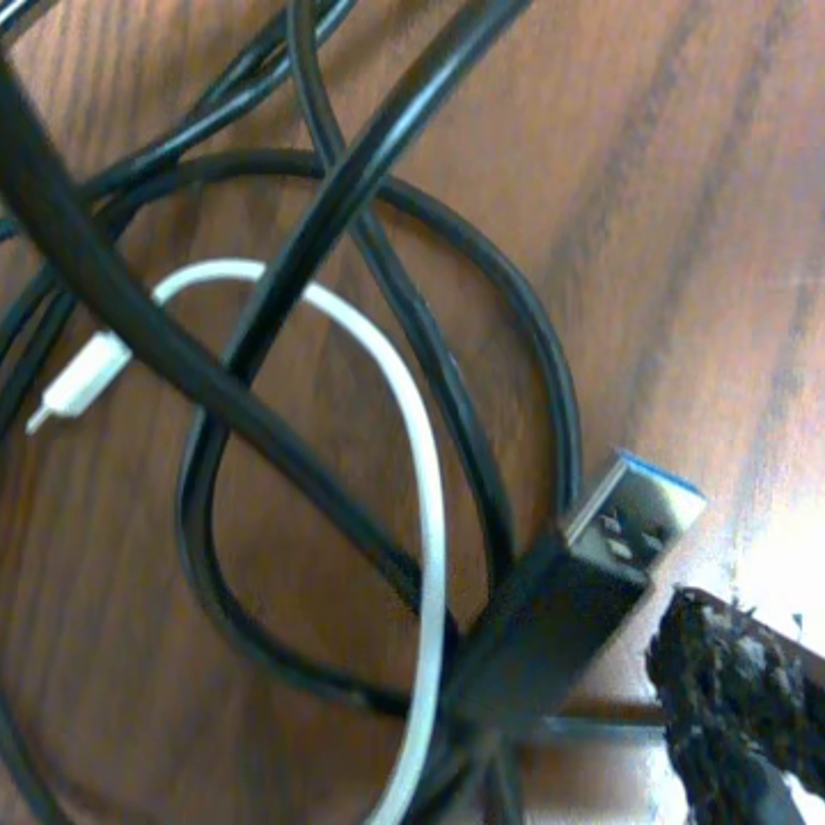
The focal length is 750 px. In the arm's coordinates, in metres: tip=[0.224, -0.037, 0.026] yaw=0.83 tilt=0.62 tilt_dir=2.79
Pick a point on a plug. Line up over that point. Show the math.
Plug: pixel (569, 596)
Going straight down, the gripper lands at: (363, 633)
Error right in the picture ~ 0.033 m
Error up in the picture ~ 0.010 m
Picture right, in the arm's axes = (cos(yaw), sin(yaw)) = (cos(0.83), sin(0.83)) = (0.675, 0.738)
Picture up, in the arm's axes = (-sin(yaw), cos(yaw)) = (-0.738, 0.675)
Move = error right * picture right + error up * picture up = 0.033 * (0.675, 0.738) + 0.010 * (-0.738, 0.675) = (0.015, 0.031) m
New position = tip + move = (0.224, -0.037) + (0.015, 0.031) = (0.239, -0.006) m
Distance to move = sqrt(0.015**2 + 0.031**2) = 0.034 m
Lined up to begin with (within 0.02 m)? 0.034 >= 0.02, so no
